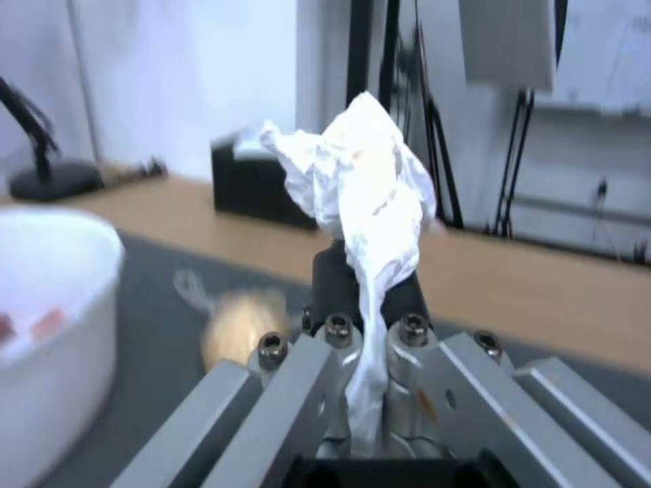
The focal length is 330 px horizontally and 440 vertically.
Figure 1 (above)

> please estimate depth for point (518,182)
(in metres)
2.48 meters
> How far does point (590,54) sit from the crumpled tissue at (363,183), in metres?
2.64 meters
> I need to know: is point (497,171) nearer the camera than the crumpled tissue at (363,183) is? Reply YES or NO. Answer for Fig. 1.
NO
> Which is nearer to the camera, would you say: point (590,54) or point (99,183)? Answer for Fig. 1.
point (99,183)
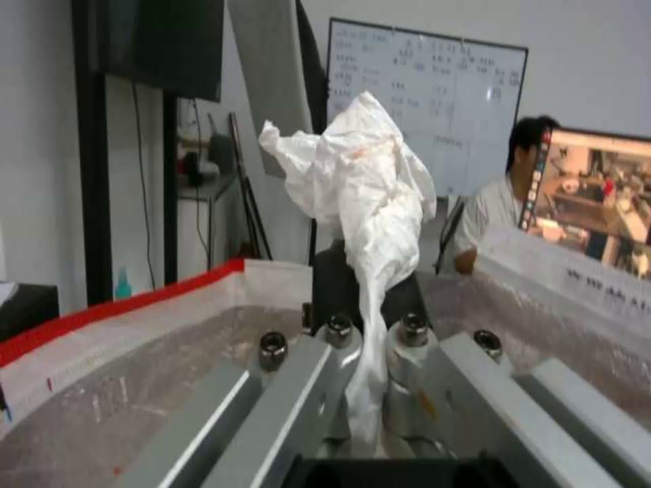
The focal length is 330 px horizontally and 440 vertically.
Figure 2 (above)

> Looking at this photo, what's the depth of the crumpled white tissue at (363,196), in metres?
0.13 meters
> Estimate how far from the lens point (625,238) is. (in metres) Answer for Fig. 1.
2.32 meters
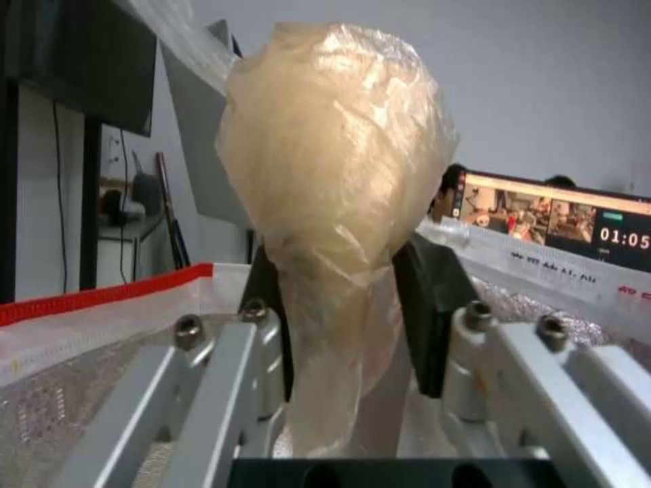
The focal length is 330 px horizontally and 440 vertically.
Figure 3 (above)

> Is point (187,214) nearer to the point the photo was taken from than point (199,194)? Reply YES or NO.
NO
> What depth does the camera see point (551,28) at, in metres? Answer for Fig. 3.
3.10 meters
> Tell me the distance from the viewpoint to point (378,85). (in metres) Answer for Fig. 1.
1.19 meters
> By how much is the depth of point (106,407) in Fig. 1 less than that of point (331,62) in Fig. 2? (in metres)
2.16 meters
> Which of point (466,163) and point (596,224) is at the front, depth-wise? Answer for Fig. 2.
point (596,224)
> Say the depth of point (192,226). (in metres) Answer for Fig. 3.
2.66 meters
